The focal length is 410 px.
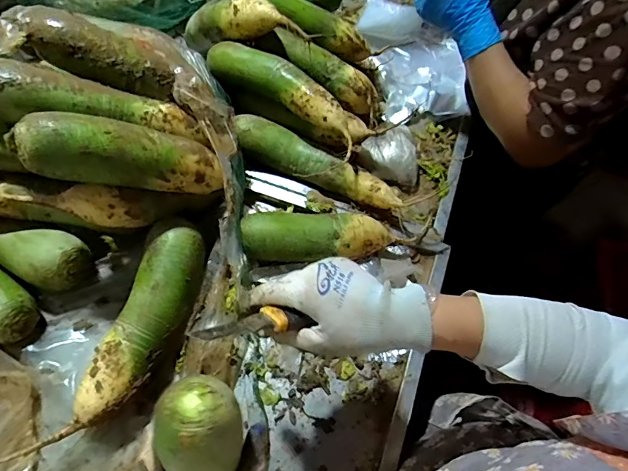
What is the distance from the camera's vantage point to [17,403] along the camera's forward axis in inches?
18.67

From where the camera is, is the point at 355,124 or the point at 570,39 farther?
the point at 355,124

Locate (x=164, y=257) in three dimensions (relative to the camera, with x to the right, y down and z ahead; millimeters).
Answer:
(-182, 27, 497)

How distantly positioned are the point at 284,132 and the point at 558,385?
47.4cm

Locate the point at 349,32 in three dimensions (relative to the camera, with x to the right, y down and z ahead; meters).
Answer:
(0.058, -0.331, 0.662)

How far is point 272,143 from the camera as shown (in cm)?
61.0

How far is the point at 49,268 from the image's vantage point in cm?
49.9

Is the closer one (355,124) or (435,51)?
(355,124)

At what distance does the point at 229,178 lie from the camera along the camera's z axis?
531mm

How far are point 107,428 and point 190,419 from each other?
0.977 feet

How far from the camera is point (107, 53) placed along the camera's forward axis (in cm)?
52.2

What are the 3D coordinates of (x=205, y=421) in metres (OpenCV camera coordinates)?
(-0.067, 0.115, 0.250)

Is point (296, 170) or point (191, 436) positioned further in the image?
point (296, 170)

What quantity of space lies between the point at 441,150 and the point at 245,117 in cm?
33.4

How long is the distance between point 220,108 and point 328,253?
9.93 inches

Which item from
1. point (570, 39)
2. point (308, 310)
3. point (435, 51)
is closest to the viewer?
point (308, 310)

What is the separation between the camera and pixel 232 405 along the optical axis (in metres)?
0.266

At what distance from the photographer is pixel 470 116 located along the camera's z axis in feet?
2.283

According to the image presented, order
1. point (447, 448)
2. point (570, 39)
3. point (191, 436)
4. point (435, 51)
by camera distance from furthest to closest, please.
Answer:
point (435, 51)
point (570, 39)
point (447, 448)
point (191, 436)

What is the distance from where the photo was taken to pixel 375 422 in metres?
0.493

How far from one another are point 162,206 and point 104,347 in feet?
0.590

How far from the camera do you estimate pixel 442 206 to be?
2.074ft

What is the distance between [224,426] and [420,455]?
29.2 cm
